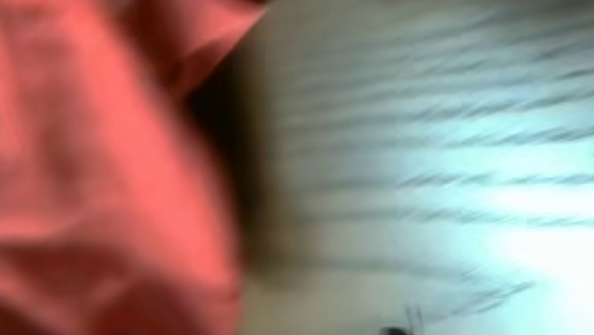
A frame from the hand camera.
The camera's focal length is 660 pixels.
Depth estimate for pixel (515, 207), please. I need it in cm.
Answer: 14.5
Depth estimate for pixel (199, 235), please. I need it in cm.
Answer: 15.5
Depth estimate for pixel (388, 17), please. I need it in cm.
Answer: 13.7
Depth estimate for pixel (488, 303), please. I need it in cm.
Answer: 15.9
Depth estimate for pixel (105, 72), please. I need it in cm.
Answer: 13.9
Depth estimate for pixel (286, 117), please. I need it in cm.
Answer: 15.7
